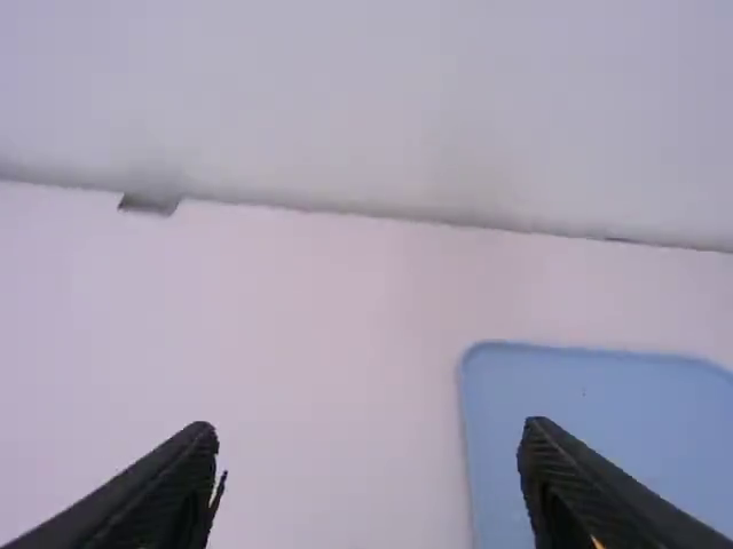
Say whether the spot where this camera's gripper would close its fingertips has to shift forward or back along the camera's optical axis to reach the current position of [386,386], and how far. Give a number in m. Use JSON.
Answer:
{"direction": "forward", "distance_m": 0.299}

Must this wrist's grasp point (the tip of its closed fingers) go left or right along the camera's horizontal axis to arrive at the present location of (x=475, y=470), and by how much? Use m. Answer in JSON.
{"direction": "right", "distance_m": 0.084}

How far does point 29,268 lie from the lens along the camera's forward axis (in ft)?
1.444

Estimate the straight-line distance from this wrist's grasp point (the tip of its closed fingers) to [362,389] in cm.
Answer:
30.1

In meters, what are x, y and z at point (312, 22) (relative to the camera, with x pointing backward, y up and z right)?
(-0.402, 0.232, -0.050)

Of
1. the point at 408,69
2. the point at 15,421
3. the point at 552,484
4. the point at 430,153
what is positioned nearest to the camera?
the point at 552,484

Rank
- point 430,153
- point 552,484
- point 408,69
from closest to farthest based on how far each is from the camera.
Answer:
point 552,484 → point 408,69 → point 430,153

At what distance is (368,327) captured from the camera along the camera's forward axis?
433 mm

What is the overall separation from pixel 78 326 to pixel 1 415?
0.088 meters

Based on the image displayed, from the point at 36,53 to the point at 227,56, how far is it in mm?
190

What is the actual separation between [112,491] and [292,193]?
0.505 m

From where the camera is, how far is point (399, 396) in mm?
389

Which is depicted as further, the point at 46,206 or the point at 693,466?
the point at 46,206

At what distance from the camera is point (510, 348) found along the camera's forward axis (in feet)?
1.416

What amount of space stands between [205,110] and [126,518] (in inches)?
18.98

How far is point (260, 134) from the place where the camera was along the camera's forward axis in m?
0.489

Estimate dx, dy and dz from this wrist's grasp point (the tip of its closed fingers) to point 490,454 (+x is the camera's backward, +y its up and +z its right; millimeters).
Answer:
(-267, -107, 99)

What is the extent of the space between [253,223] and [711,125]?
495mm

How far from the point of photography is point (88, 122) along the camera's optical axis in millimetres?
489

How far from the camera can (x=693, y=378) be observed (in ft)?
1.415

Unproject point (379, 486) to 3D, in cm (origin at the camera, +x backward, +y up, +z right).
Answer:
(-33.9, -15.7, 0.9)

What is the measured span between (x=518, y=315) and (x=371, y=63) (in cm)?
28.8

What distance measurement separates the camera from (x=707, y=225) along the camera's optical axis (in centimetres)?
55.3

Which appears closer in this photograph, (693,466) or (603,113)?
(693,466)

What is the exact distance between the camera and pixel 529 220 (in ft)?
1.837

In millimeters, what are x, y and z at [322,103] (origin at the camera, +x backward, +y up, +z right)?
(-460, 181, -47)
